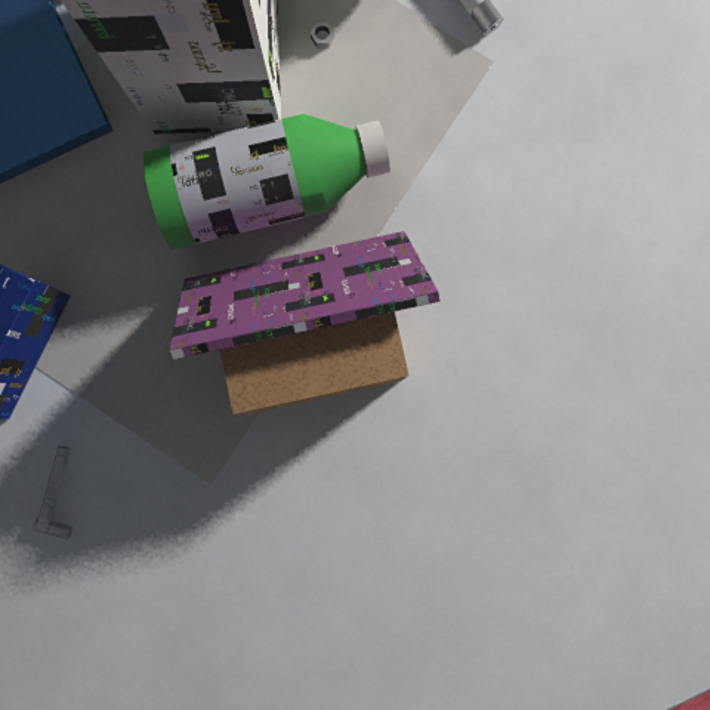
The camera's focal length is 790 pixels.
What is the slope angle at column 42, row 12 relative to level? approx. 0 degrees
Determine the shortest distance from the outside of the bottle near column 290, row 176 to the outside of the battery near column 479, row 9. approx. 93 millimetres
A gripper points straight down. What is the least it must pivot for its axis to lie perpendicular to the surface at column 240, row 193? approx. 30 degrees
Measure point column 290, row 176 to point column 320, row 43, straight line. approx. 109 millimetres
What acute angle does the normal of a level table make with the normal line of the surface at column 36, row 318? approx. 90 degrees
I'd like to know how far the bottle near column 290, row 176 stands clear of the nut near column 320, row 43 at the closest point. approx. 57 millimetres
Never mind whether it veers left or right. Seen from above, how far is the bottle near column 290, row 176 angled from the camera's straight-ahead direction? approx. 73 degrees
